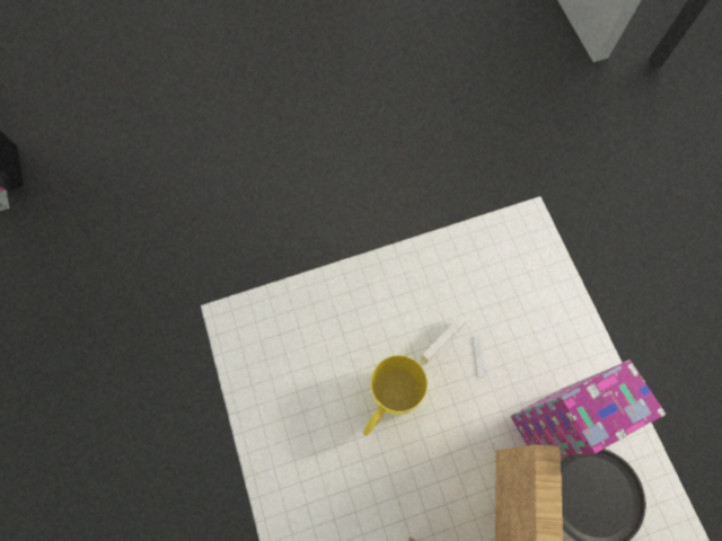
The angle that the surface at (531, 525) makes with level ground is 88°.
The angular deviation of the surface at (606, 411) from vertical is 90°.
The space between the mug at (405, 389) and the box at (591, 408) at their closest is 0.128m.
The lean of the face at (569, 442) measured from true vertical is 0°.
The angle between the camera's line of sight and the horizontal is 71°.
